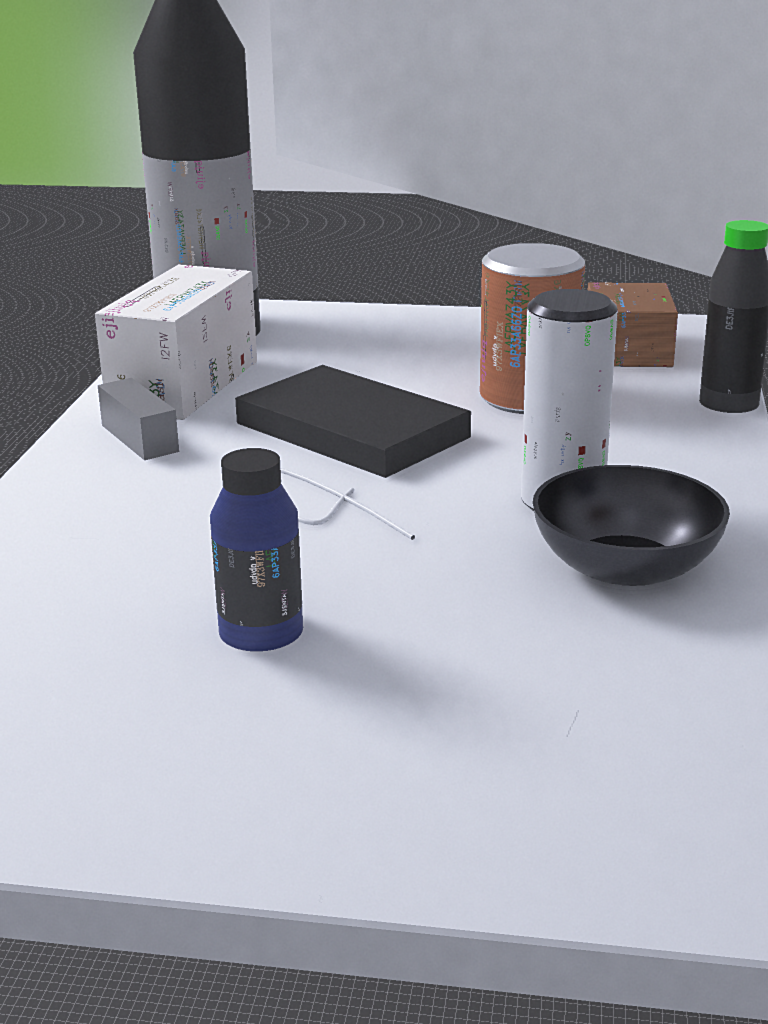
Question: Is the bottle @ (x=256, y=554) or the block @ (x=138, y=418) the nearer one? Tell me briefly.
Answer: It's the bottle.

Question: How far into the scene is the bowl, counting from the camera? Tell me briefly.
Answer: It's 82.4 cm away.

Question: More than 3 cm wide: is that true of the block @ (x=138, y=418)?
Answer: Yes

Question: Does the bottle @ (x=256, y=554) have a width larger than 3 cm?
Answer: Yes

